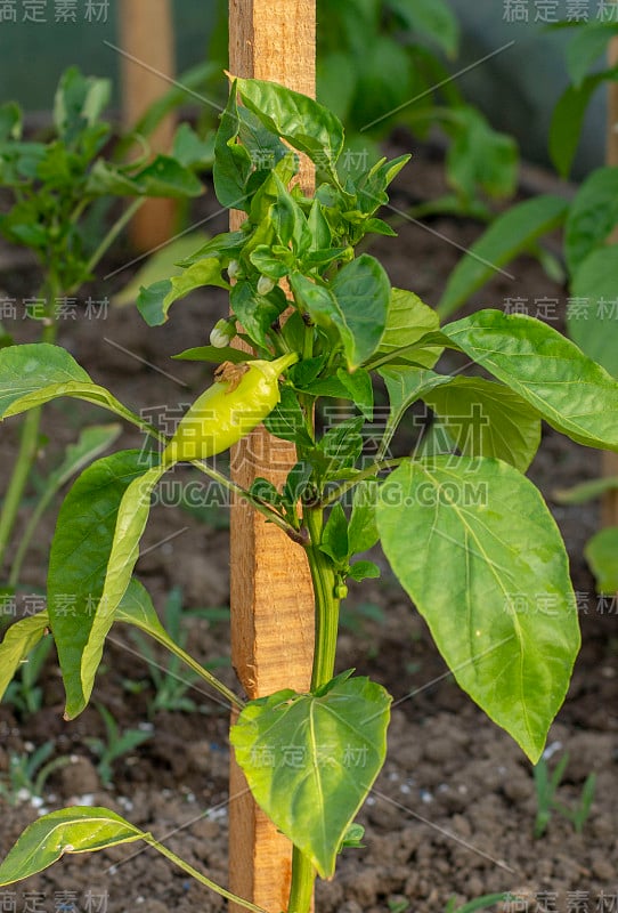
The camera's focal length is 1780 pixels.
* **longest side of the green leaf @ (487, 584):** 11.9 centimetres
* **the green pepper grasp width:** 2.3 centimetres
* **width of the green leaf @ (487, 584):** 5.9 centimetres
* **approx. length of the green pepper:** 6.6 centimetres
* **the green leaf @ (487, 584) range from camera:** 66.8 centimetres
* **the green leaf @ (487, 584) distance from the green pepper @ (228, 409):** 11.8 centimetres
